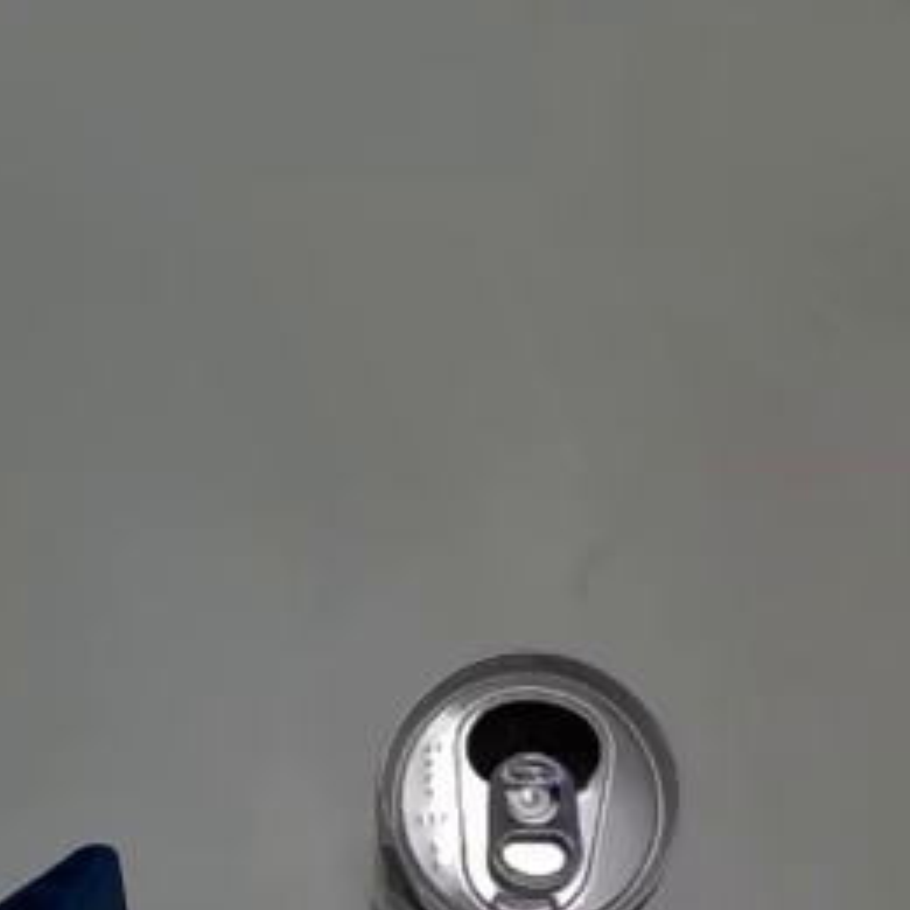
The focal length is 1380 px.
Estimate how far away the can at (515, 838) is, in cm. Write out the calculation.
Actual size ~ 4.8 cm
Endpoints: (381, 834), (668, 843)
Size in the image = sqrt((668 - 381)**2 + (843 - 834)**2) = 287 px
Distance = focal length * actual size / size in the image = 1380 * 4.8 / 287 = 23.1 cm
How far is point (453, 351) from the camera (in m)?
0.397
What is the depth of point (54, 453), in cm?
35.6
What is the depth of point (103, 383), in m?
0.370
